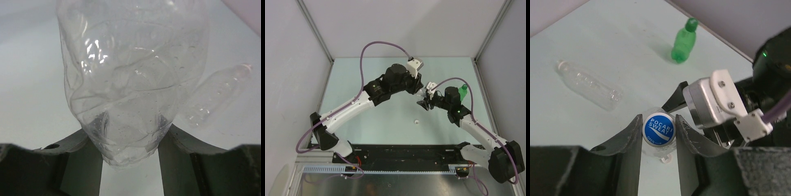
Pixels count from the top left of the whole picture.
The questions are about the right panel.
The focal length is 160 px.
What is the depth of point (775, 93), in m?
0.168
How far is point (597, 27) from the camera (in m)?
0.552
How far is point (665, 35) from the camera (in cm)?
57.8
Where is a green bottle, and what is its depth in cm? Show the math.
Location: (684, 41)
Edge pixels: (675, 37), (695, 43)
Span in pixels = sqrt((695 - 675)**2 + (43 - 37)**2) = 21 px
Actual span ~ 6.0 cm
Depth = focal length * actual span / span in pixels = 160 * 6.0 / 21 = 45.7 cm
